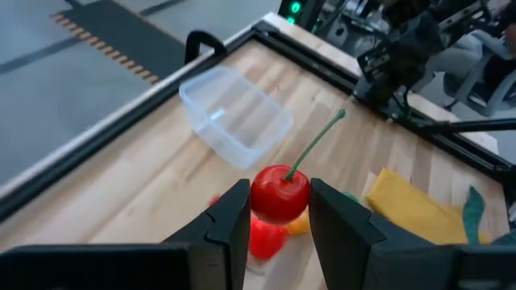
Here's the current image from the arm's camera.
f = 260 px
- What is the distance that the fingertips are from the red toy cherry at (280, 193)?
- 0.013 metres
